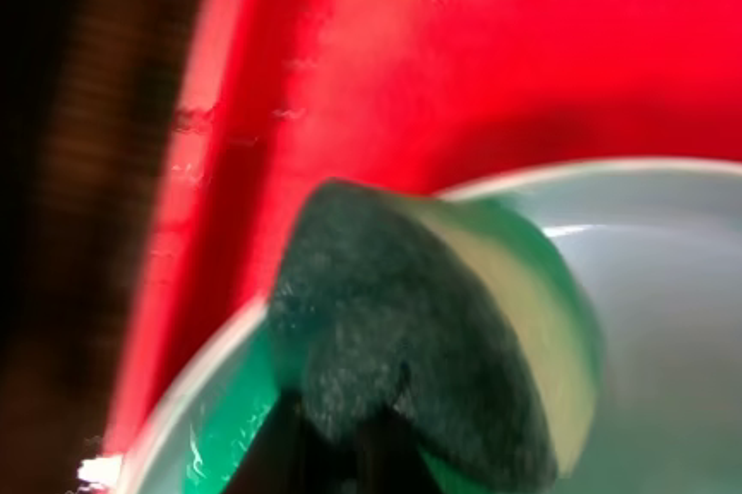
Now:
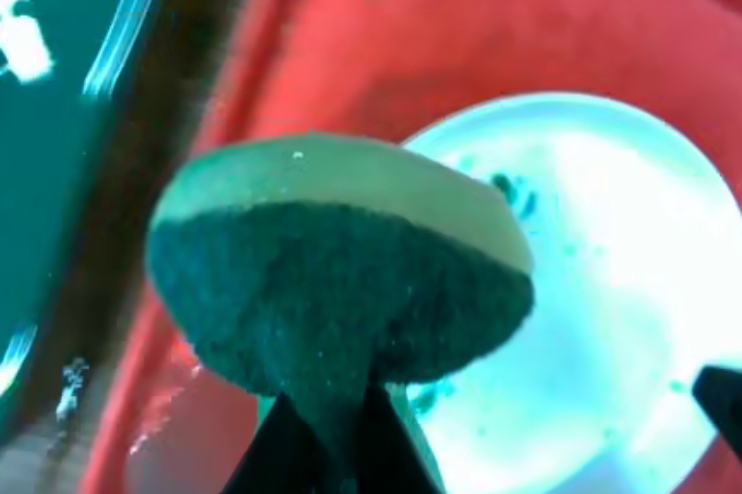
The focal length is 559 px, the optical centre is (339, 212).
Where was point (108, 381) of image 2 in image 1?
out of view
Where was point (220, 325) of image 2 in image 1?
on the gripper
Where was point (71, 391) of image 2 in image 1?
out of view
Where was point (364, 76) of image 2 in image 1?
[436, 131]
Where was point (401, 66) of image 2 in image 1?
[504, 104]
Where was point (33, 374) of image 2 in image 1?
out of view
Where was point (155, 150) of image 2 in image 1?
[95, 301]
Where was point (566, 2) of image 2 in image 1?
out of view
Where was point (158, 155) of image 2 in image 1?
[101, 308]
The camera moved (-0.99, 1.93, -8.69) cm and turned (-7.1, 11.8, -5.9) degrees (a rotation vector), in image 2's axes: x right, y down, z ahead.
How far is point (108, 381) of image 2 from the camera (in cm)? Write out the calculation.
Match in image 1: out of view, so can't triangulate
Estimated depth ≈ 19.9 cm
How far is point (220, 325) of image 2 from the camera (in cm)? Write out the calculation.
Match in image 1: it moves with the camera, so can't triangulate
Estimated depth ≈ 8.0 cm
